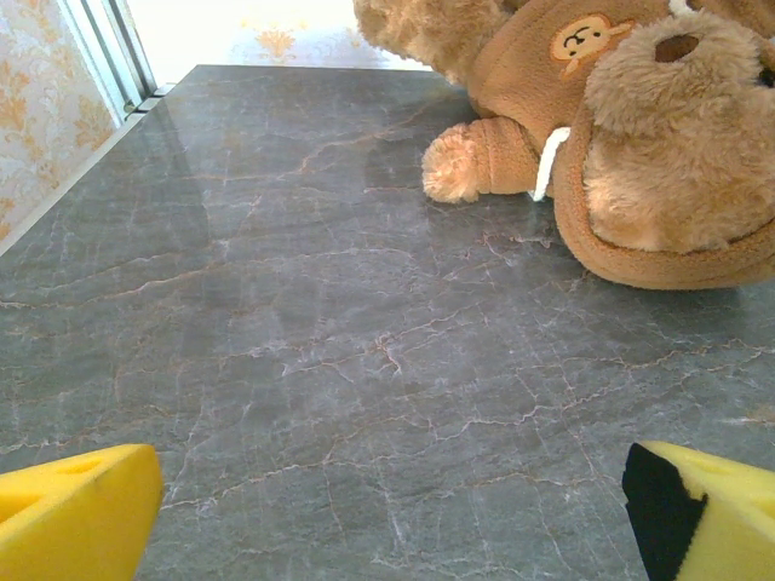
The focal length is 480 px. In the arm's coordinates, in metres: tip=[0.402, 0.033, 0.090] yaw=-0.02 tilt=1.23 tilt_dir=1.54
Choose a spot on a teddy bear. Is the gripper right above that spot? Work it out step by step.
Teddy bear: at (625, 111)
Going straight down, the gripper lands at: (390, 576)
Gap right in the picture ≈ 0.098 m
Gap up in the picture ≈ 0.145 m
Picture right, in the arm's axes = (cos(yaw), sin(yaw)) = (cos(-0.02), sin(-0.02)) = (1.000, -0.020)
Picture up, in the arm's axes = (-sin(yaw), cos(yaw)) = (0.020, 1.000)
Move = gap right · picture right + gap up · picture up = 0.098 · (1.000, -0.020) + 0.145 · (0.020, 1.000) = (0.101, 0.143) m
Target = tip + move = (0.402, 0.033) + (0.101, 0.143) = (0.503, 0.176) m
Length of the move = √(0.101² + 0.143²) = 0.175 m
Lined up (within 0.02 m)? 0.175 ≥ 0.02, so no
